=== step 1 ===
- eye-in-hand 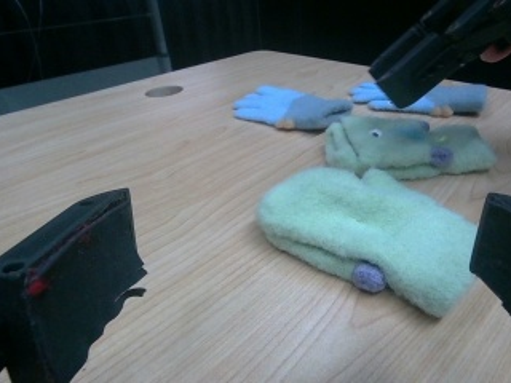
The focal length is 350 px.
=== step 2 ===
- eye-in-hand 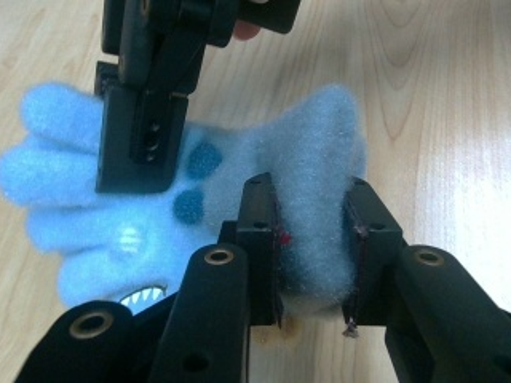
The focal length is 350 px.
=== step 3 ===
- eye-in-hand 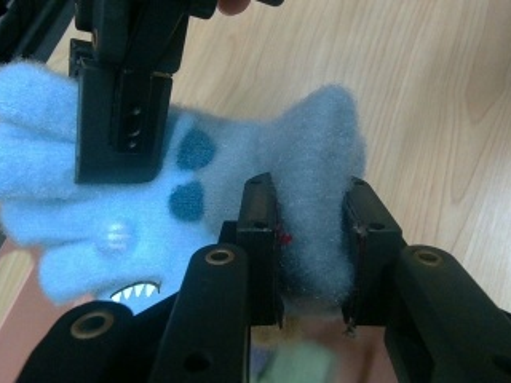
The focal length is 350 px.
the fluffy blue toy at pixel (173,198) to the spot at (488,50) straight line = 254 millimetres
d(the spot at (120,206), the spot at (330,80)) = 214 millimetres
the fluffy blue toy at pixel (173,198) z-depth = 113 millimetres
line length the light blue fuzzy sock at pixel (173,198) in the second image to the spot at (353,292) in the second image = 59 millimetres
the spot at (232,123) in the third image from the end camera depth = 353 millimetres
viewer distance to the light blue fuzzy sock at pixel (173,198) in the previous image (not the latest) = 107 millimetres
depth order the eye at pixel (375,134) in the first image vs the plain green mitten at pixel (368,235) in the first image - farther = the eye
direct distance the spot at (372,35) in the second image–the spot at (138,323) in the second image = 195 millimetres
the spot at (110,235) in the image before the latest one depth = 119 millimetres
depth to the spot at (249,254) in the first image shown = 190 millimetres
